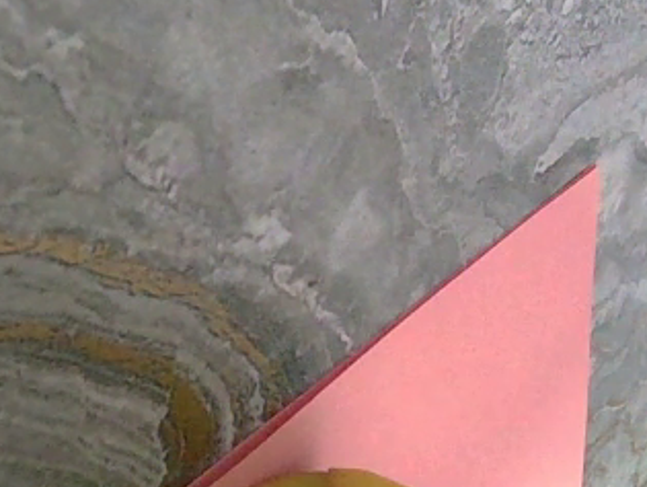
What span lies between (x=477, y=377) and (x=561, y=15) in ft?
0.178

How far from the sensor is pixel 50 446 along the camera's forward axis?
0.066m

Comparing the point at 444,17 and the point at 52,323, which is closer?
the point at 52,323

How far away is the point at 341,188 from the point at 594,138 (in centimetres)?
6.5

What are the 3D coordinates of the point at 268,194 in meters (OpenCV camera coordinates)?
(-0.005, -0.005, 0.078)

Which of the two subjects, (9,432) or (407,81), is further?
(407,81)

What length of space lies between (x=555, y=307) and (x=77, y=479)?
92 mm

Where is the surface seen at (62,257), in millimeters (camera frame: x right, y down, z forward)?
(-20, 1, 63)

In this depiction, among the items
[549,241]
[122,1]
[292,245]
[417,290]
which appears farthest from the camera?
[549,241]

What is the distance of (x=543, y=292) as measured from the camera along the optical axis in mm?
132

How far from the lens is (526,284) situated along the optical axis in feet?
0.416

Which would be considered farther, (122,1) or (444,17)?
(444,17)

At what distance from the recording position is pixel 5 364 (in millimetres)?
61

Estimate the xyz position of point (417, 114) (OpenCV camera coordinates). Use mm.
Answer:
(11, -15, 94)

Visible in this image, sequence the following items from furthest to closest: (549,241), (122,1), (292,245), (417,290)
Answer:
(549,241) → (417,290) → (292,245) → (122,1)

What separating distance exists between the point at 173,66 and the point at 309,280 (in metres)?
0.030

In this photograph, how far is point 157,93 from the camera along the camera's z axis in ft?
0.215

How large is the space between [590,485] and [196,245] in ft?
0.448

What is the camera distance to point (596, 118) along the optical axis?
13.3cm

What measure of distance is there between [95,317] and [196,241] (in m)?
0.012

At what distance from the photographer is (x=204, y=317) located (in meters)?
0.076

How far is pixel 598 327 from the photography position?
0.158 metres

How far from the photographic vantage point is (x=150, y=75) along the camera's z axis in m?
0.065
